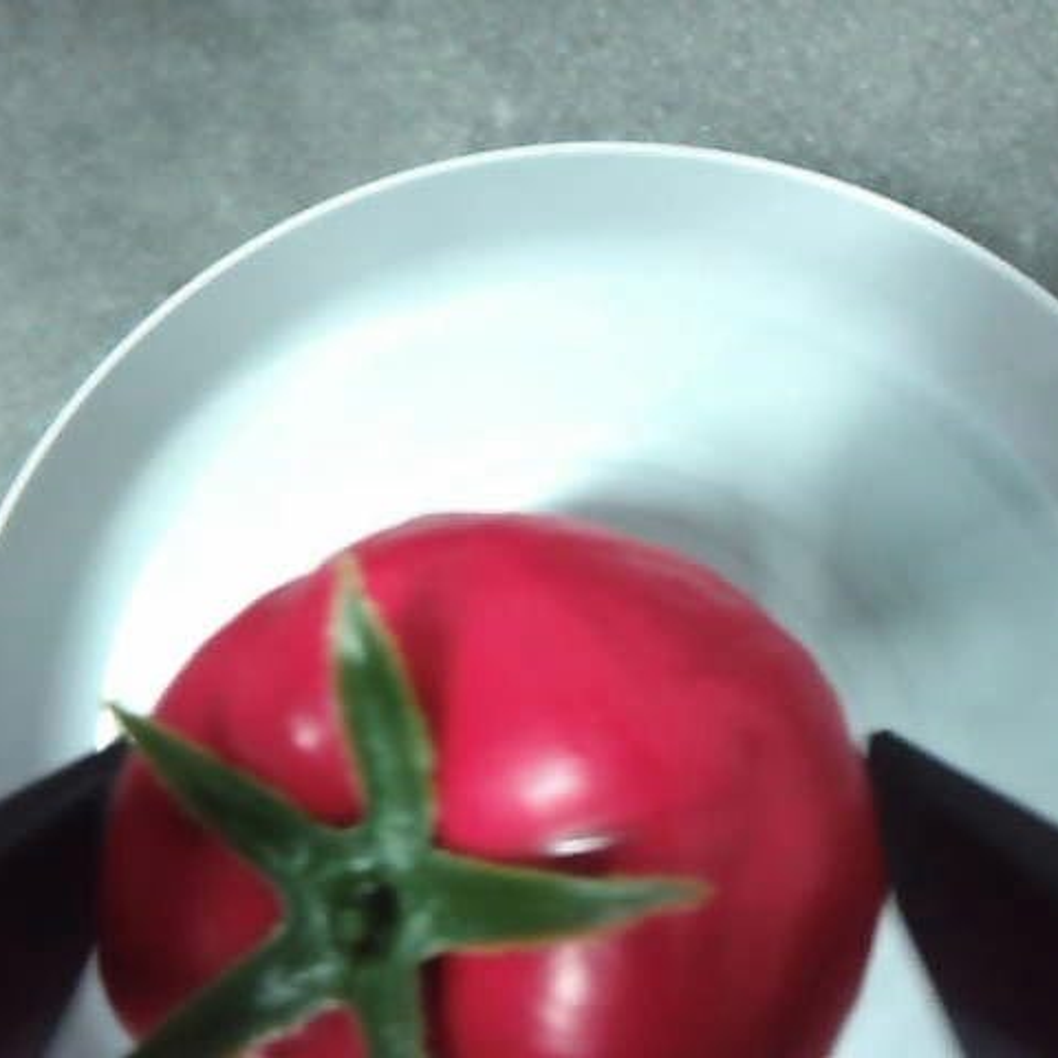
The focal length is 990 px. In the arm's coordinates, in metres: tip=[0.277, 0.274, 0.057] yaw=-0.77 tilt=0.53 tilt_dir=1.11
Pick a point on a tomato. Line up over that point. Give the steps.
Tomato: at (629, 726)
Spot straight below the gripper: (510, 765)
Offset right in the picture ≈ 0.016 m
Offset up in the picture ≈ 0.008 m
Picture right, in the arm's axes = (cos(yaw), sin(yaw)) = (cos(-0.77), sin(-0.77)) = (0.718, -0.696)
Picture up, in the arm's axes = (-sin(yaw), cos(yaw)) = (0.696, 0.718)
Move = offset right × picture right + offset up × picture up = 0.016 × (0.718, -0.696) + 0.008 × (0.696, 0.718) = (0.017, -0.005) m
Goal = tip + move = (0.277, 0.274) + (0.017, -0.005) = (0.294, 0.269) m
Length of the move = √(0.017² + (-0.005)²) = 0.018 m
Lined up already (within 0.02 m)? 0.018 < 0.02, so yes
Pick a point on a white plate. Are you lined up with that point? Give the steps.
White plate: at (728, 358)
Spot straight below the gripper: (510, 765)
Offset right in the picture ≈ 0.028 m
Offset up in the picture ≈ 0.057 m
Picture right, in the arm's axes = (cos(yaw), sin(yaw)) = (cos(-0.77), sin(-0.77)) = (0.718, -0.696)
Picture up, in the arm's axes = (-sin(yaw), cos(yaw)) = (0.696, 0.718)
Move = offset right × picture right + offset up × picture up = 0.028 × (0.718, -0.696) + 0.057 × (0.696, 0.718) = (0.060, 0.021) m
Goal = tip + move = (0.277, 0.274) + (0.060, 0.021) = (0.337, 0.295) m
Length of the move = √(0.060² + 0.021²) = 0.064 m
Lined up (within 0.02 m)? 0.064 ≥ 0.02, so no
